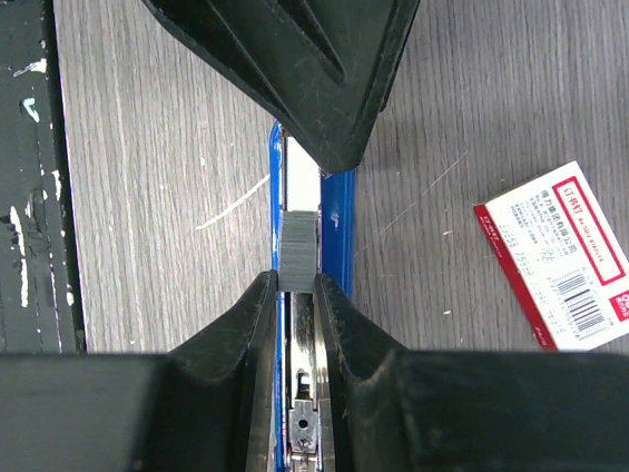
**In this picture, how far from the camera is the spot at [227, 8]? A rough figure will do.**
10 cm.

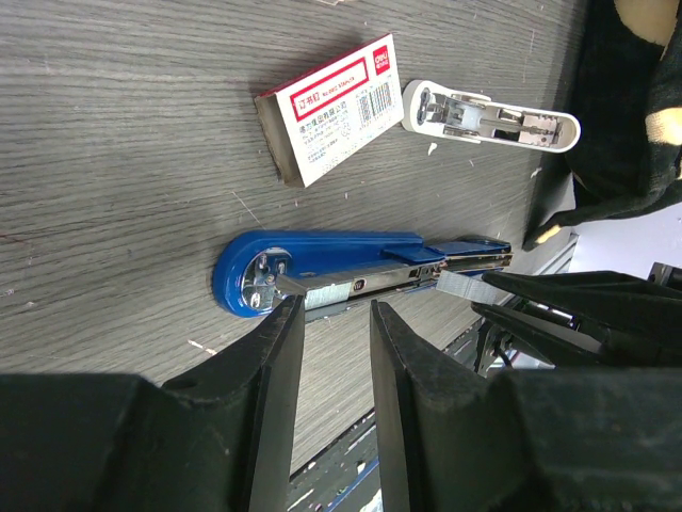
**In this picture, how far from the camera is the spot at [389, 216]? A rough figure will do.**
25 cm.

